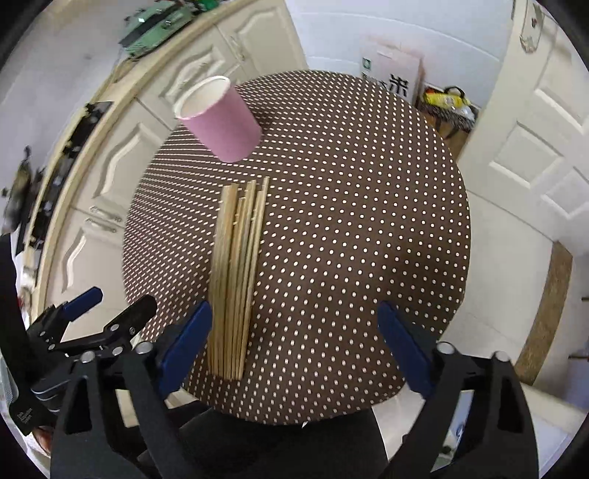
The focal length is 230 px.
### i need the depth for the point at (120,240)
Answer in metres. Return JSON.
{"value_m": 0.675}

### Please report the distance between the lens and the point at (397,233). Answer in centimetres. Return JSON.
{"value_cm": 23.4}

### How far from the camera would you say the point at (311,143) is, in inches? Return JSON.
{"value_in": 11.5}

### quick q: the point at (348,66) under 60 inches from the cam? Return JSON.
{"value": true}

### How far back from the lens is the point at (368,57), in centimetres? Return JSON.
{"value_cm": 62.5}

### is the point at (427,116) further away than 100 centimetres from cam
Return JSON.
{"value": false}

